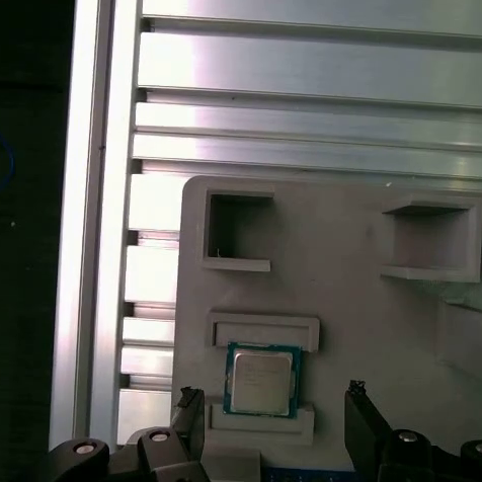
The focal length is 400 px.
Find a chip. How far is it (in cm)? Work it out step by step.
Pixel: (262, 373)
Edge pixels: (226, 377), (297, 382)
Size in the image = √((297 − 226)² + (382 − 377)²) = 71 px
Real size ≈ 3.6 cm
Distance = focal length × real size / size in the image = 400 × 3.6 / 71 = 20.3 cm
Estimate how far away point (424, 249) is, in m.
0.215
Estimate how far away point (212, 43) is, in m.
0.223
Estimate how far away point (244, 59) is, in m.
0.223
